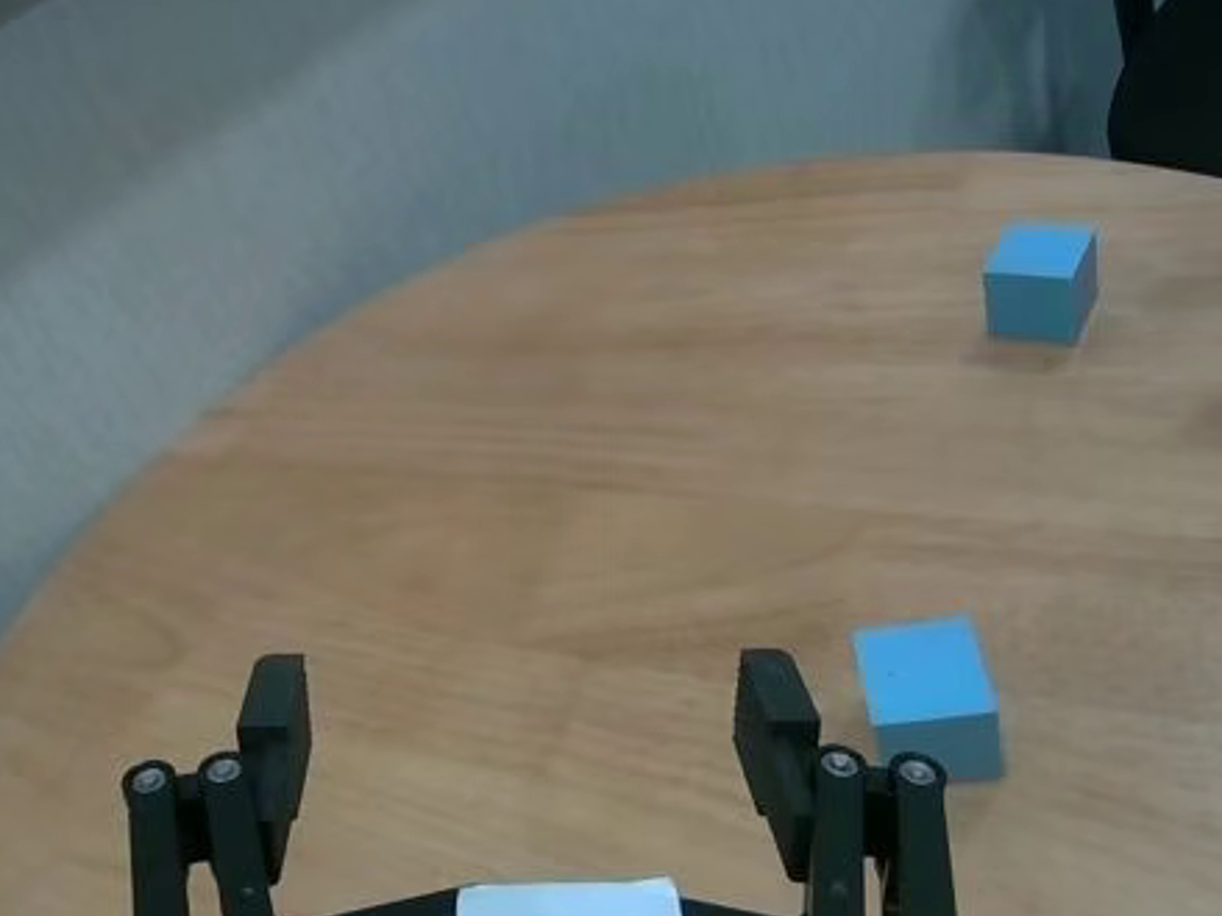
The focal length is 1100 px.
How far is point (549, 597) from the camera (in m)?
0.39
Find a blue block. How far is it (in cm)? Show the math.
Pixel: (925, 680)
Edges: (870, 713), (994, 693)
Size in pixels = sqrt((994 - 870)^2 + (713 - 693)^2) = 126 px
Physical size ≈ 3.0 cm
Depth = focal length * physical size / size in pixels = 1100 * 3.0 / 126 = 26.2 cm
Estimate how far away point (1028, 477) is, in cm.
35.2
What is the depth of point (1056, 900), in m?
0.26
